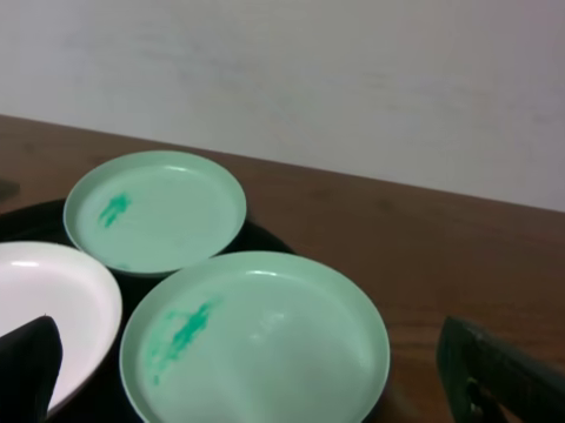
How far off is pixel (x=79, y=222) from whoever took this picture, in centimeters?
35.7
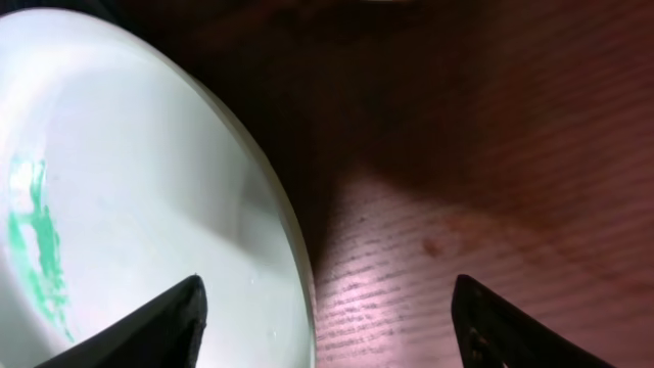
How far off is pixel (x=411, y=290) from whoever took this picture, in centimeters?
13.5
